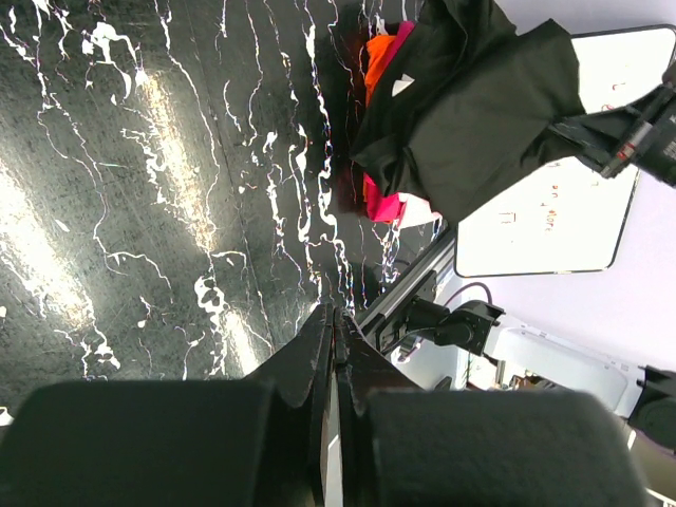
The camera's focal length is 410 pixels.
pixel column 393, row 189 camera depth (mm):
456
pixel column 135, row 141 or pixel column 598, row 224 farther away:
pixel column 598, row 224
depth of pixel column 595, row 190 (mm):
698
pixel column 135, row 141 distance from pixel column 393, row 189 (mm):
266
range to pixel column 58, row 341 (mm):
269
